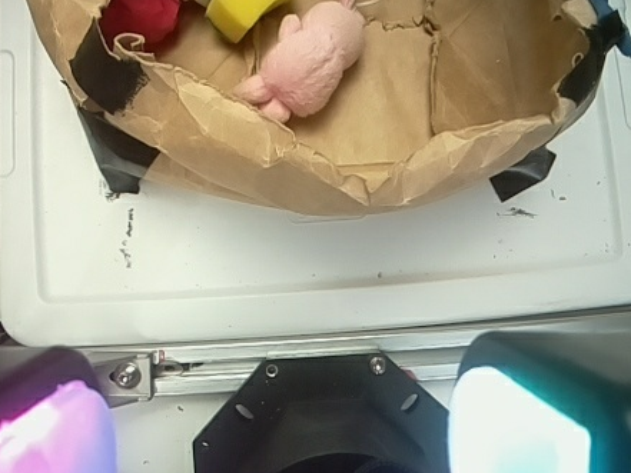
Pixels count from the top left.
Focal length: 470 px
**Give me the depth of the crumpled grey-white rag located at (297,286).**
This photo doesn't show any crumpled grey-white rag.

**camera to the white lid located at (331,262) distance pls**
around 11.2 inches

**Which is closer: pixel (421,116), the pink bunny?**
the pink bunny

